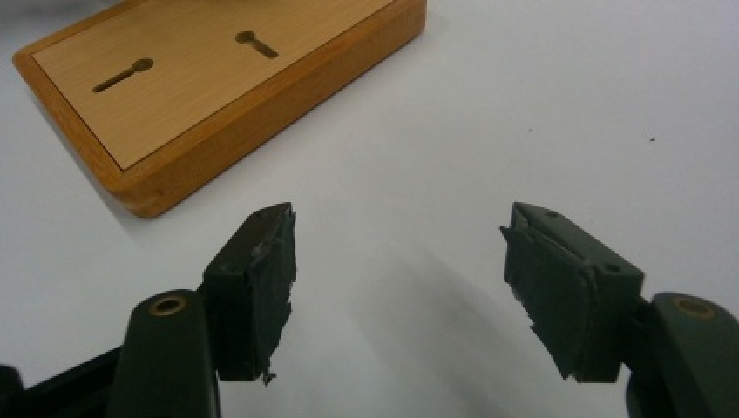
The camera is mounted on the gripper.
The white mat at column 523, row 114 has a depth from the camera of 7 inches.
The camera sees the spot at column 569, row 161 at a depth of 6 inches.
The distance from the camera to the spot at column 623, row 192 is 6 inches.
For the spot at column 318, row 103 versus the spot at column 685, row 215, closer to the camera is the spot at column 685, row 215.
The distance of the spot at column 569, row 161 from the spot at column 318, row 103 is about 4 inches.
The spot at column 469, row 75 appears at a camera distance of 7 inches.
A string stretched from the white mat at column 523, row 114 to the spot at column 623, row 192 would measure 2 inches.
